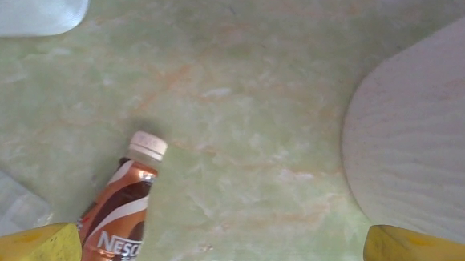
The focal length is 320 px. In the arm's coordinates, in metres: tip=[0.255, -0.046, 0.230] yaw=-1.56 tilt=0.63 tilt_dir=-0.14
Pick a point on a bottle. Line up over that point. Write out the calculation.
Bottle: at (115, 238)
Spot straight below the gripper: (197, 176)
Offset right in the picture ≈ -0.067 m
Offset up in the picture ≈ -0.046 m
Picture right, in the arm's axes = (cos(yaw), sin(yaw)) = (cos(-1.56), sin(-1.56)) = (0.011, -1.000)
Picture up, in the arm's axes = (-sin(yaw), cos(yaw)) = (1.000, 0.011)
Move = offset right × picture right + offset up × picture up = -0.067 × (0.011, -1.000) + (-0.046) × (1.000, 0.011) = (-0.047, 0.066) m
Target = tip + move = (0.255, -0.046) + (-0.047, 0.066) = (0.208, 0.020) m
Distance to move = √((-0.047)² + 0.066²) = 0.081 m
Lined up before moving (within 0.02 m)? 0.081 ≥ 0.02, so no
